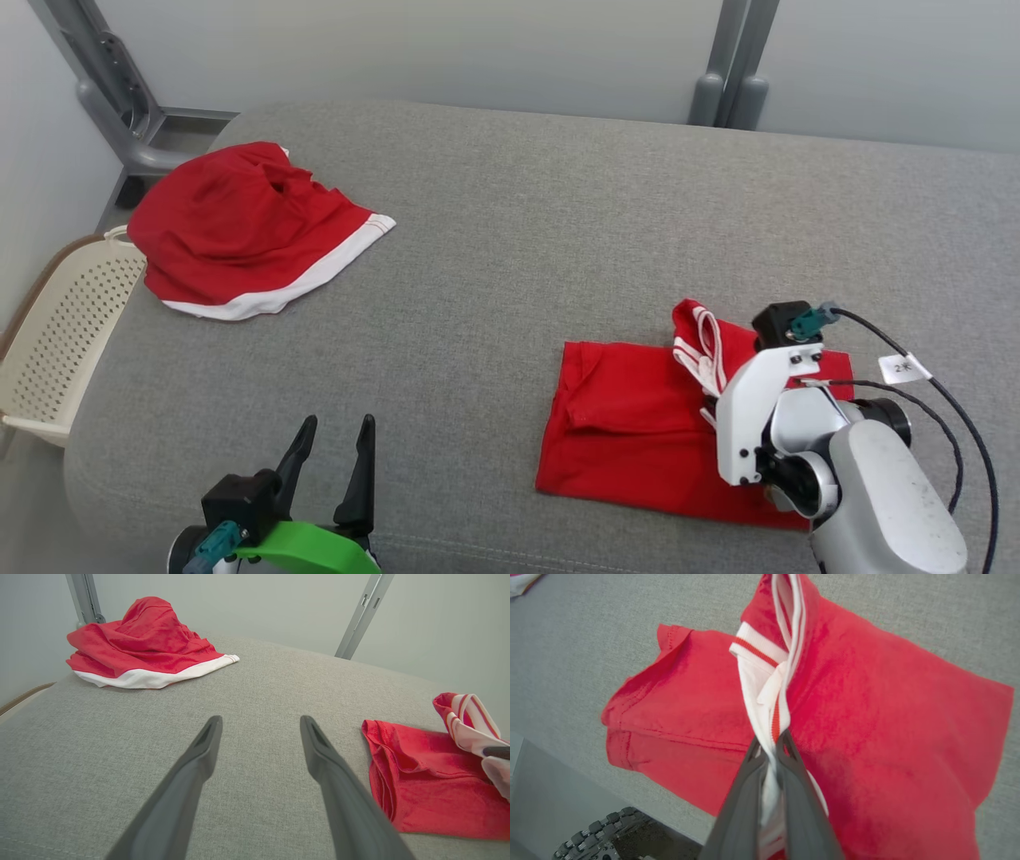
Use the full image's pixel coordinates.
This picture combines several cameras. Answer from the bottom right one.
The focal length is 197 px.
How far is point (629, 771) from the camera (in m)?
0.192
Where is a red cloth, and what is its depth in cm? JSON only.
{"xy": [868, 713], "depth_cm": 12.8}
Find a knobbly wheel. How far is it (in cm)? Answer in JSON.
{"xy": [597, 832], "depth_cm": 39.1}
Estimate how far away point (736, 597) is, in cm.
17.2
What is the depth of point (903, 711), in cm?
12.3
